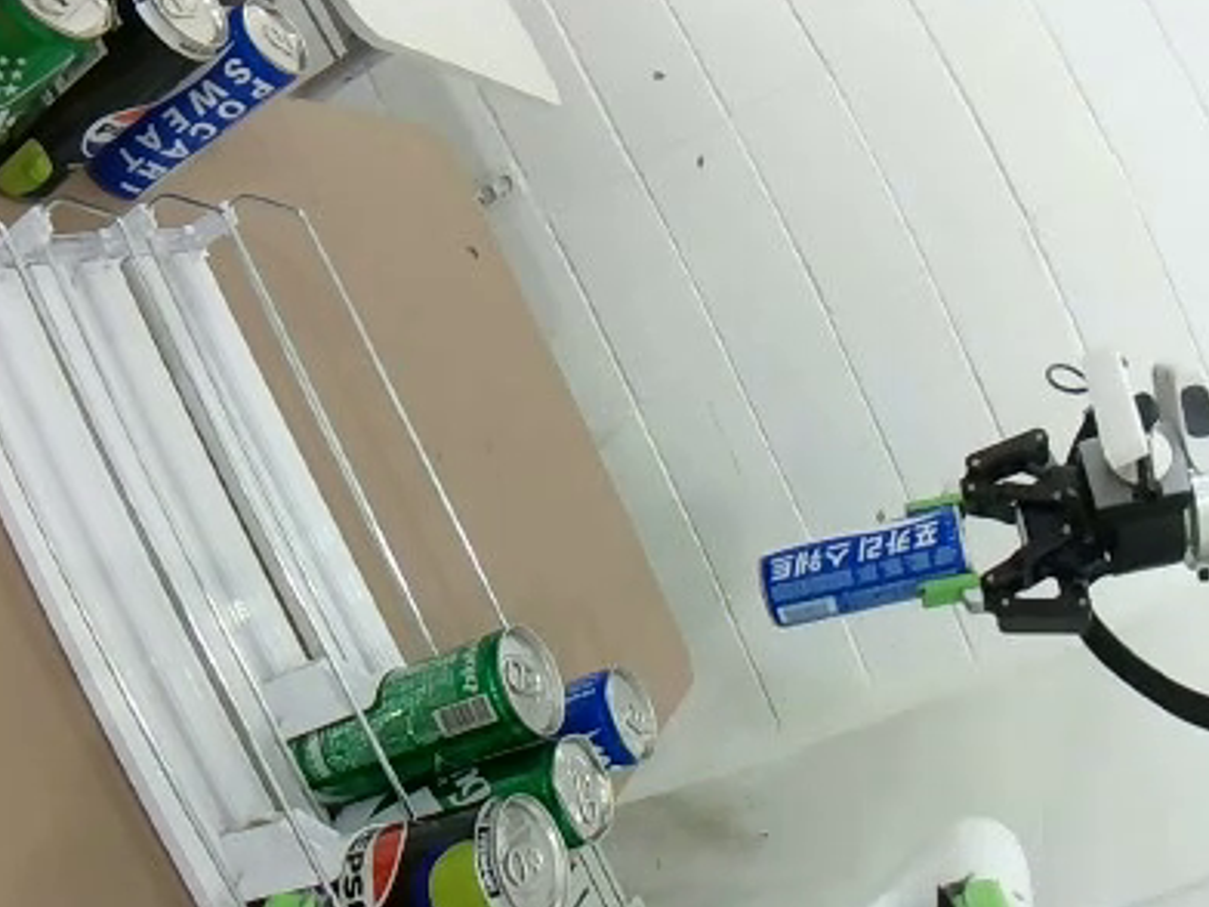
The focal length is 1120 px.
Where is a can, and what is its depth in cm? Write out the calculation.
Pixel: (871, 566)
Opposite edges: (855, 531), (876, 609)
Apparent size = √((876 − 855)² + (609 − 531)²) = 81 px
True size ≈ 4.9 cm
Distance from the camera = focal length × true size / apparent size = 1120 × 4.9 / 81 = 67.8 cm
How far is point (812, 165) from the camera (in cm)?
166.2
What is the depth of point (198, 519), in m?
0.55
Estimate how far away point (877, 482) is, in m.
1.75
